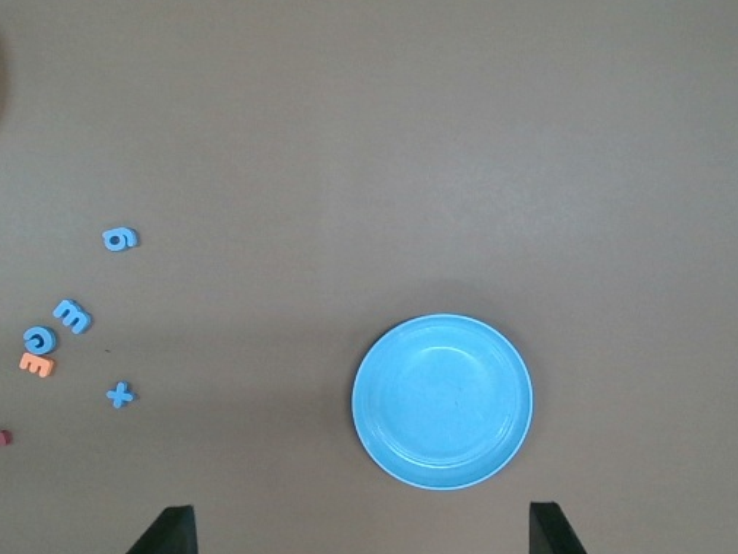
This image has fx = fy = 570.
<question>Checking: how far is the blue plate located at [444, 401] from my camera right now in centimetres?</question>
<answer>62.3</answer>
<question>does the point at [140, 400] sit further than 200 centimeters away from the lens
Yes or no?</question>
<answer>No.</answer>
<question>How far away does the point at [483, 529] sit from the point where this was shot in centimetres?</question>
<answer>63.2</answer>
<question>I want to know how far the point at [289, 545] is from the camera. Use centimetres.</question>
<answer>64.7</answer>
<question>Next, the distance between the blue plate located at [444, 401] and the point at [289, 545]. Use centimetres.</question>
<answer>25.0</answer>
